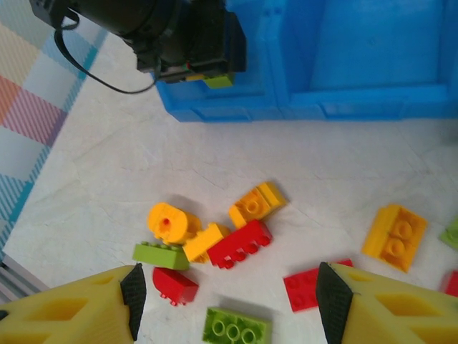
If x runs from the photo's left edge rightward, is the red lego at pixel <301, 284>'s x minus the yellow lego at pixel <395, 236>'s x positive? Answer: No
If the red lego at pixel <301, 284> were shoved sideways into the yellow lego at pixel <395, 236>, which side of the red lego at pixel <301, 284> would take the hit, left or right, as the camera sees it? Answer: Right
